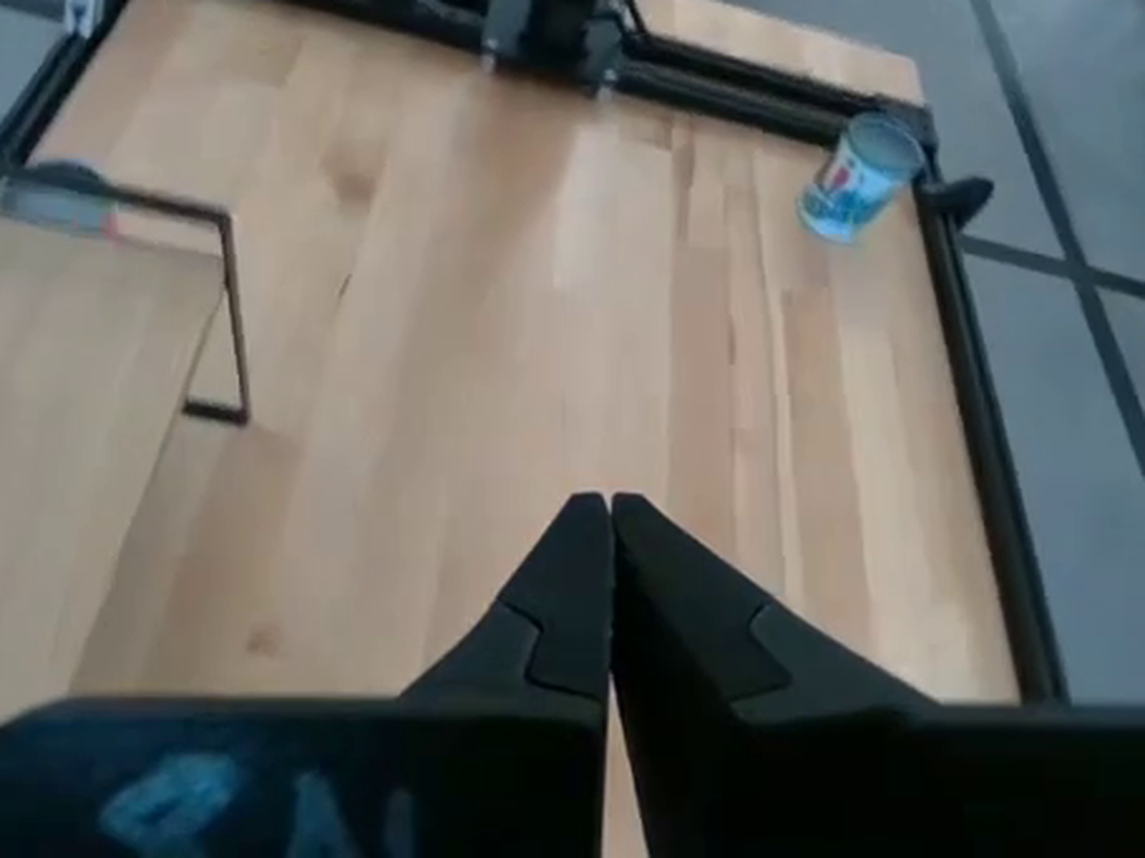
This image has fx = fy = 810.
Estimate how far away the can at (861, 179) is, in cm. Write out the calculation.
Real size: about 5.7 cm
Opposite edges: (831, 159), (890, 198)
Size in the image = sqrt((890 - 831)^2 + (198 - 159)^2) = 71 px
Distance from the camera = focal length * real size / size in the image = 810 * 5.7 / 71 = 65.0 cm
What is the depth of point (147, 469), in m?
0.32
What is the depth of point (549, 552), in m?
0.09
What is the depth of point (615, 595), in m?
0.09
